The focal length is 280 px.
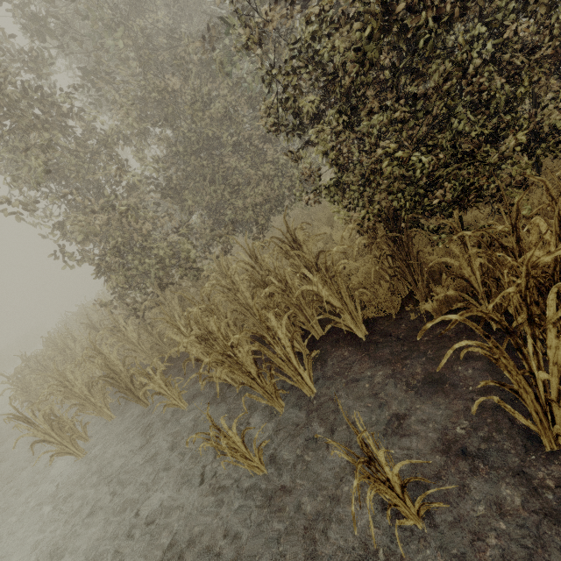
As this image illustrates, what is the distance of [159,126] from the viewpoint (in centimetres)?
677

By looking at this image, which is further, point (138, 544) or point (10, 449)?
point (10, 449)

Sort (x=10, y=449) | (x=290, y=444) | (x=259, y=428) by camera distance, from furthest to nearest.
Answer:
(x=10, y=449) > (x=259, y=428) > (x=290, y=444)

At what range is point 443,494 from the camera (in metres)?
2.29

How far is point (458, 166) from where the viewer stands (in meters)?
3.08

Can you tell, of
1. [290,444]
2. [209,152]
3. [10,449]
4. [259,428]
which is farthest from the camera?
[10,449]

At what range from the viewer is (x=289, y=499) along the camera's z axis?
9.65 feet

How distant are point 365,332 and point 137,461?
4.51 metres

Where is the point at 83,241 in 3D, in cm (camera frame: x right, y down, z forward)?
(-452, -90, 644)

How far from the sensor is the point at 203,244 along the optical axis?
7480 mm

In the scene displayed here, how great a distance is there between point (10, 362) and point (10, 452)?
27.2 metres

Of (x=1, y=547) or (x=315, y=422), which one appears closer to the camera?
(x=315, y=422)

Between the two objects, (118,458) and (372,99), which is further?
(118,458)

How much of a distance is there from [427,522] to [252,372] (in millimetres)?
2175

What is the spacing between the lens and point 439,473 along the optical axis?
242 cm

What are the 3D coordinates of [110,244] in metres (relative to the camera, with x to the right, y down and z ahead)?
(-4.04, -0.85, 6.69)

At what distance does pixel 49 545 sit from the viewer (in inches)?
174

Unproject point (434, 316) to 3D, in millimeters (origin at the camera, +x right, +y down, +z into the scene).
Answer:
(1988, 459, 3625)

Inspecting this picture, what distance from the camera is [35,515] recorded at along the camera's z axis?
17.3 feet

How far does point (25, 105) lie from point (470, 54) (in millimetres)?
8256

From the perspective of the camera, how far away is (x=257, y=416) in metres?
4.15

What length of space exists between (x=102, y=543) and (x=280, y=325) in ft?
12.7
